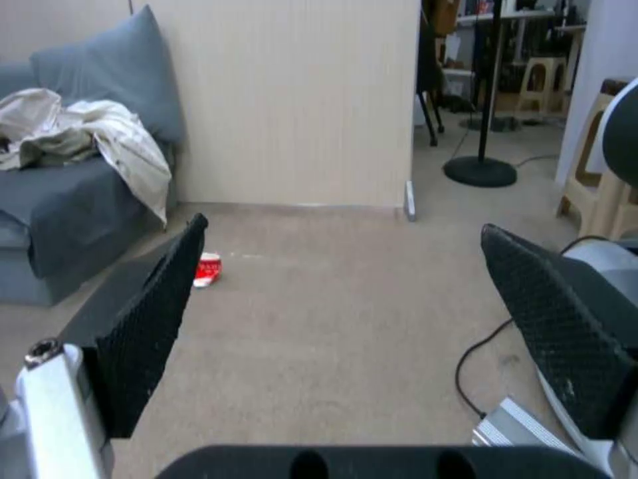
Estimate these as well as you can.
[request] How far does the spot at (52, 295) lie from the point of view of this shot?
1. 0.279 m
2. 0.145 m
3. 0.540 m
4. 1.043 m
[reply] 4
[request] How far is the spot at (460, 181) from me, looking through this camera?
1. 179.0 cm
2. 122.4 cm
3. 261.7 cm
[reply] 1
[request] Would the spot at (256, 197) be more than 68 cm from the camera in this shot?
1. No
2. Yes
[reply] 2
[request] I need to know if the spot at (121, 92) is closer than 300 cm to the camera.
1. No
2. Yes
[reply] 2
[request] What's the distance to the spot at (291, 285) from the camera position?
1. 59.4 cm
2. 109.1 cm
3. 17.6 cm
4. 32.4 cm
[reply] 2
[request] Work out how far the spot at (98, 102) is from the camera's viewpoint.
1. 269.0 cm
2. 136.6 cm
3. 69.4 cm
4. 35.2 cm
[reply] 2
